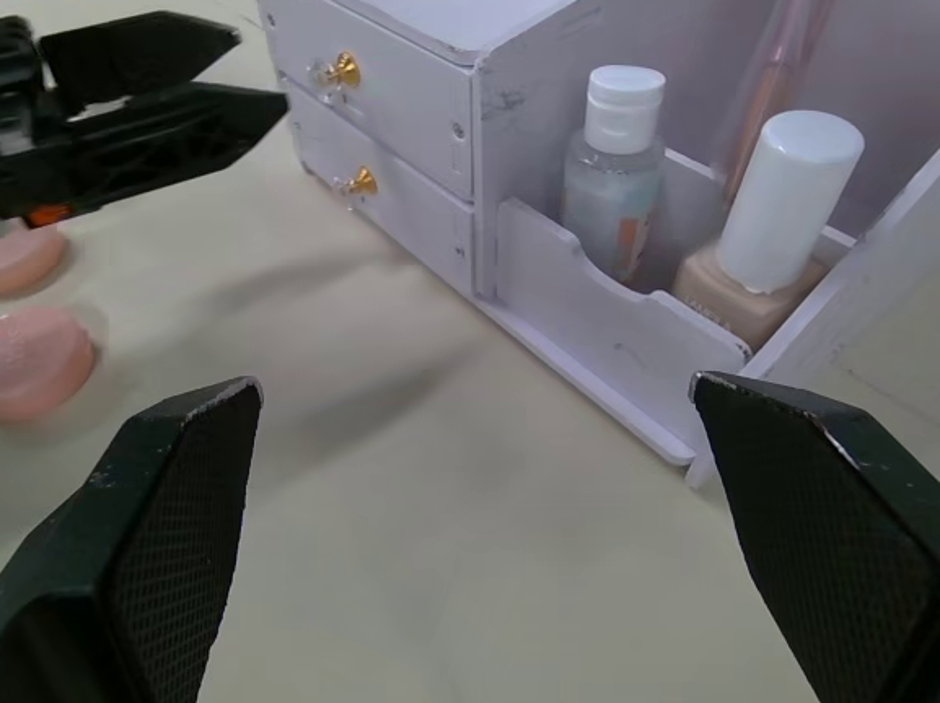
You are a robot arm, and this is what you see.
I want a half-size crop that includes the white bottle cap at [807, 152]. Which half do I discard, left or right?
1. right
2. left
Answer: 2. left
Is the strip of image to the left of the white bottle cap at [807, 152] narrower than the strip to its right?
1. yes
2. no
Answer: 2. no
